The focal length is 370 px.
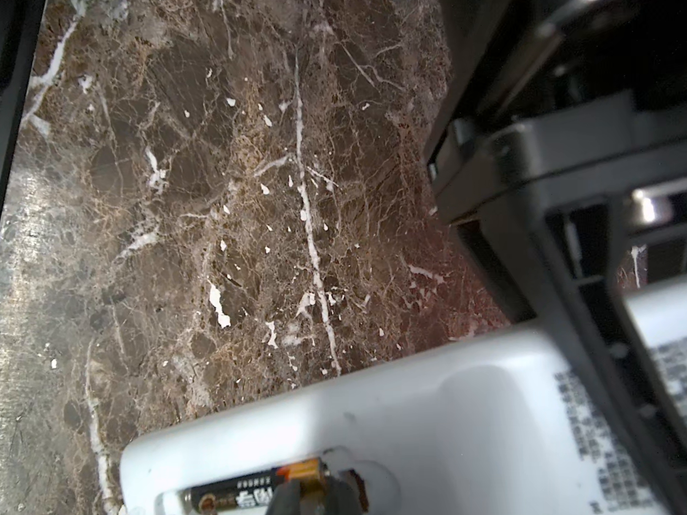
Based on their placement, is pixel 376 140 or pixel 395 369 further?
pixel 376 140

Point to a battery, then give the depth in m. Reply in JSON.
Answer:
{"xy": [237, 491], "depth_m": 0.096}

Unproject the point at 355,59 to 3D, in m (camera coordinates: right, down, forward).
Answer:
(0.009, -0.168, 0.360)

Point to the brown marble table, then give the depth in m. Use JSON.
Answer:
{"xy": [185, 179], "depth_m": 0.269}

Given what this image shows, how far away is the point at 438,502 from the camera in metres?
0.09

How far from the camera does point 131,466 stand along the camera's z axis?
0.331 ft

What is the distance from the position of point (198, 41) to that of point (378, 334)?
26.2 cm

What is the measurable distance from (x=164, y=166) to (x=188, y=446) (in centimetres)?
21.7

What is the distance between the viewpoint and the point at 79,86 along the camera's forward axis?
251mm

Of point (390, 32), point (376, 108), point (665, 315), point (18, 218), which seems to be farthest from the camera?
point (390, 32)

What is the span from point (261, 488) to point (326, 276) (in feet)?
0.69

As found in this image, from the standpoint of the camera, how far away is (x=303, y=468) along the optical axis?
92mm

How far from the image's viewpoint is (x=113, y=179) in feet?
0.81

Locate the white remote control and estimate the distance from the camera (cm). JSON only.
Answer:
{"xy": [443, 408], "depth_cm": 8.9}

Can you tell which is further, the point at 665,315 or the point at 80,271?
the point at 80,271

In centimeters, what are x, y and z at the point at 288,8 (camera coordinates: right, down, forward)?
(-4.9, -20.1, 33.9)

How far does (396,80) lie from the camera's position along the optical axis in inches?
14.82

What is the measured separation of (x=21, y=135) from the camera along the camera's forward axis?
229 millimetres

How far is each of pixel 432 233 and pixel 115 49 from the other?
0.29m

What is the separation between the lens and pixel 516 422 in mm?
86
